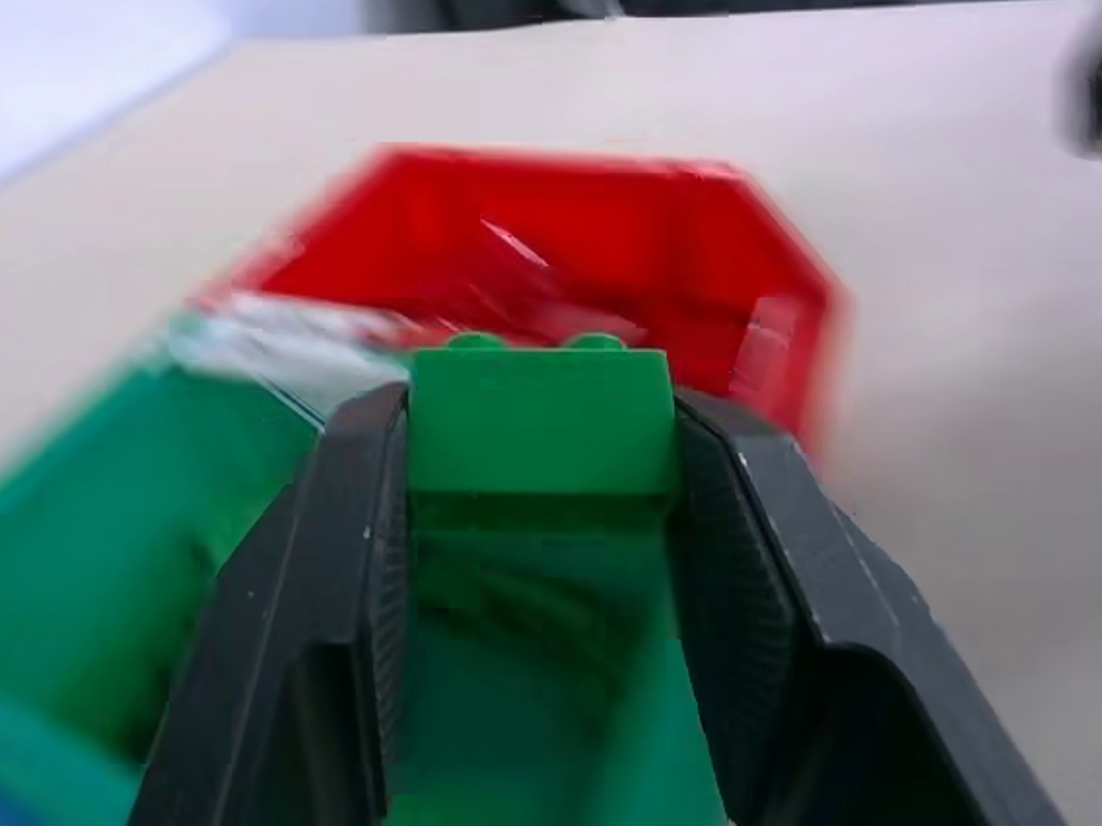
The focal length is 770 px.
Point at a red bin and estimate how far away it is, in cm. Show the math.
Pixel: (663, 253)
Opposite edges: (326, 199), (830, 321)
Size in the image = sqrt((830 - 326)^2 + (321 - 199)^2) = 519 px
Physical size: about 18.9 cm
Distance from the camera = focal length * physical size / size in the image = 770 * 18.9 / 519 = 28.0 cm
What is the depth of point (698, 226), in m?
0.27
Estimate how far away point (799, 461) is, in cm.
7.3
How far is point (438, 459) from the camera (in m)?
0.09
